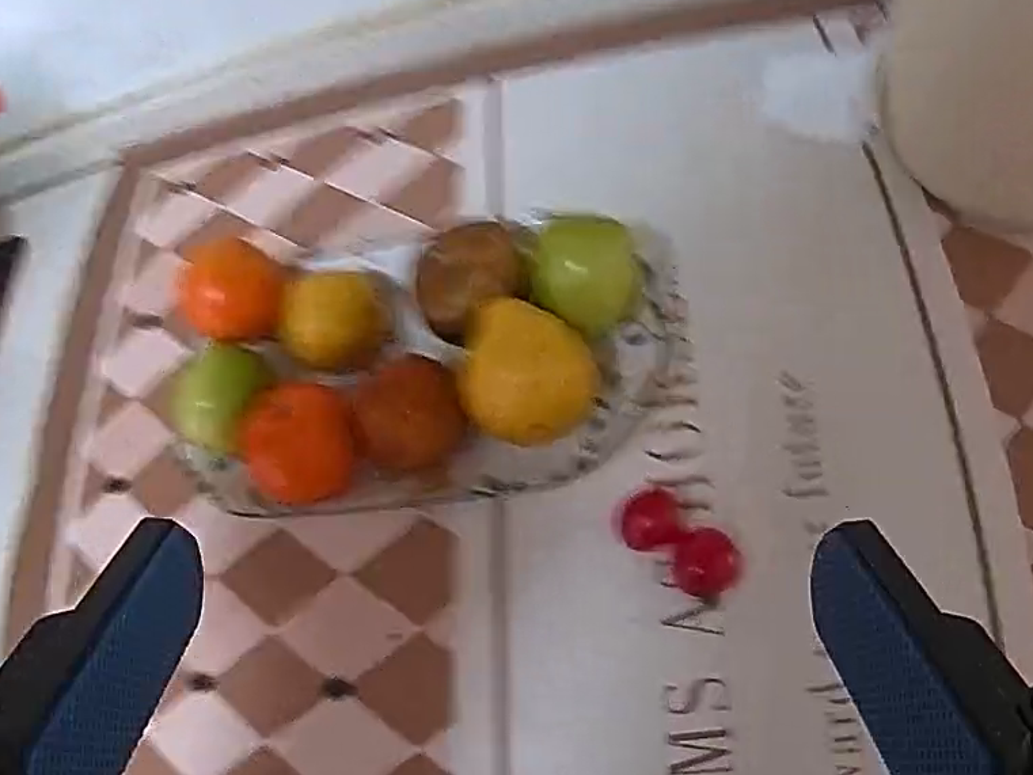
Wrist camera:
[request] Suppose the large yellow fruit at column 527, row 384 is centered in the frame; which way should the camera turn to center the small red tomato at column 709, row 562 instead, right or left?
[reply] right
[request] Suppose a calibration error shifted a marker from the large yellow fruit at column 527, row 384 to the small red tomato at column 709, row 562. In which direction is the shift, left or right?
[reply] right
